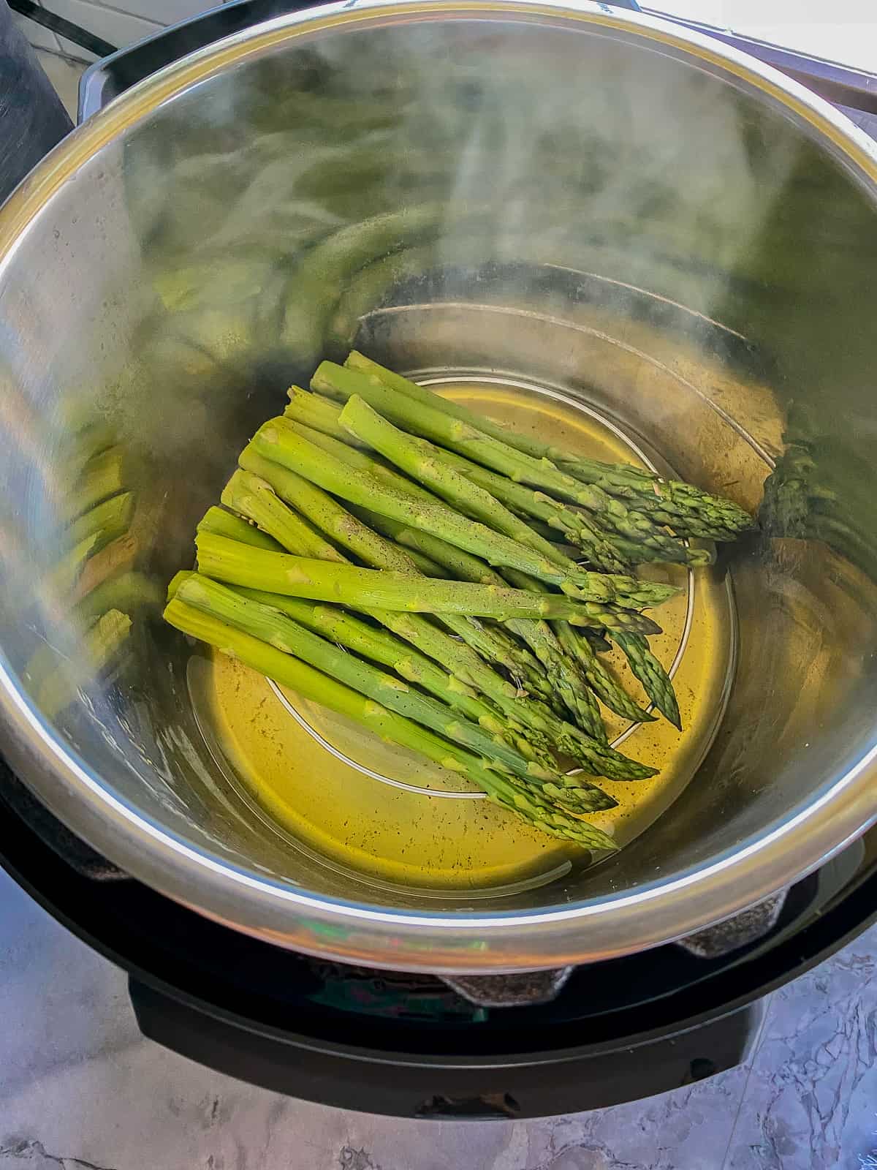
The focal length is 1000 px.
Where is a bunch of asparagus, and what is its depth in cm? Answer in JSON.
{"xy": [446, 585], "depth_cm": 33.8}
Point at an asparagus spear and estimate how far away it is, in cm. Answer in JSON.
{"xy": [381, 585], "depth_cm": 33.8}
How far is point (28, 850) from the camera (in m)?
0.27
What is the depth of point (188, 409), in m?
0.39
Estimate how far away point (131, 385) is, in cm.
35.9
